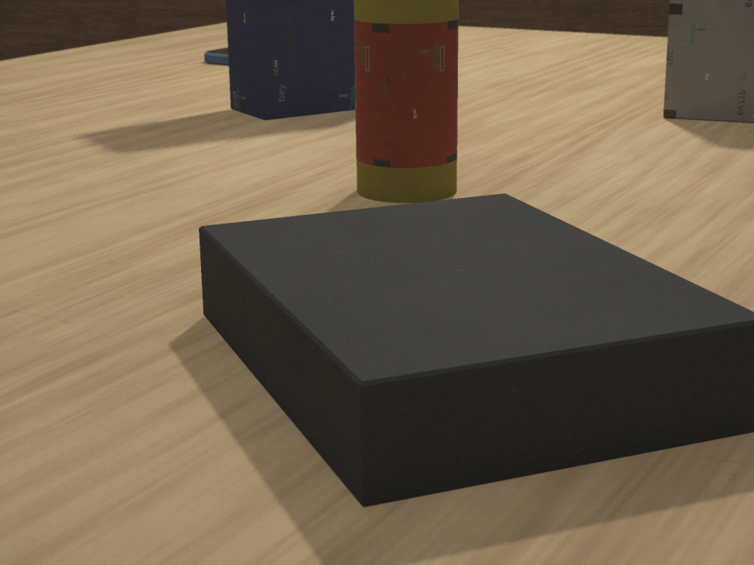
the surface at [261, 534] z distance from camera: 10.7 inches.
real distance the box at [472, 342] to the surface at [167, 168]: 13.6 inches.
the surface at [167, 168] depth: 24.1 inches.
